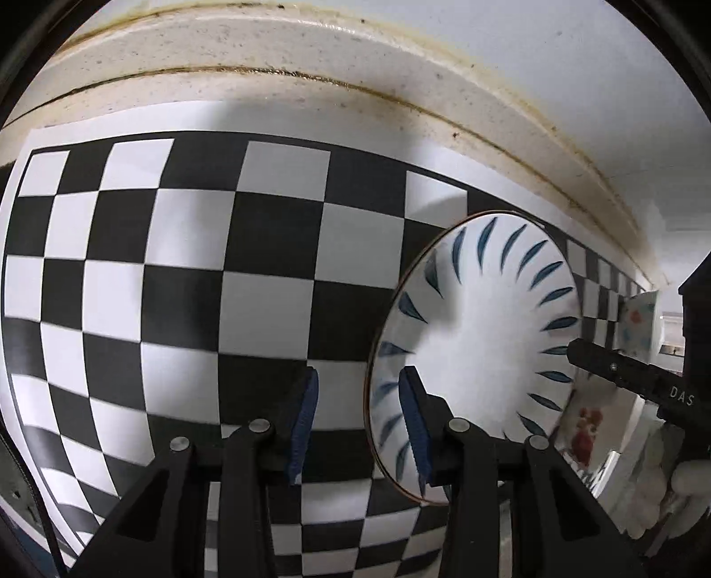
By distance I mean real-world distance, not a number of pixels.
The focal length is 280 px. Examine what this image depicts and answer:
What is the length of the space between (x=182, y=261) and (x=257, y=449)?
92 mm

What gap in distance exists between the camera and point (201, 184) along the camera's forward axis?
0.112 meters

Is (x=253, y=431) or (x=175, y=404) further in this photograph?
(x=175, y=404)

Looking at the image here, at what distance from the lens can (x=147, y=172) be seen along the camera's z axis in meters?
0.102

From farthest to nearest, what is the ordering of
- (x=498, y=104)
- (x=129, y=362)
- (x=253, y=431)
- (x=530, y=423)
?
(x=530, y=423) > (x=498, y=104) > (x=129, y=362) > (x=253, y=431)

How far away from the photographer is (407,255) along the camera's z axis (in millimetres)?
144

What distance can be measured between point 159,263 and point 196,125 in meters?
0.076

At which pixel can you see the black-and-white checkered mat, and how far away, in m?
(185,275), 0.110 m

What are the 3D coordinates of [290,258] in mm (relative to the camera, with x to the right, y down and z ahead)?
(-31, -15, 126)

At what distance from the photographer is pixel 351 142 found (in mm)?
135

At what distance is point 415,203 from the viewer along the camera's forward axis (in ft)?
0.477

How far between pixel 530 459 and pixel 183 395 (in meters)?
0.145

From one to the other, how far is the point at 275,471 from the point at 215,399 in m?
0.072

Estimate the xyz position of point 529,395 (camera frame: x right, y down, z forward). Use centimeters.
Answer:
(12.4, 7.4, 15.5)

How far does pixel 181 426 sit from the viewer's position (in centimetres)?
10.6

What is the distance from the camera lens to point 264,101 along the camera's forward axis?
120 millimetres

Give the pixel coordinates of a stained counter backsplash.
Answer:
(310, 56)

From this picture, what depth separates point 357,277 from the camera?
13.5cm

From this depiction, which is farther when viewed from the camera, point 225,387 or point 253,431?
point 225,387
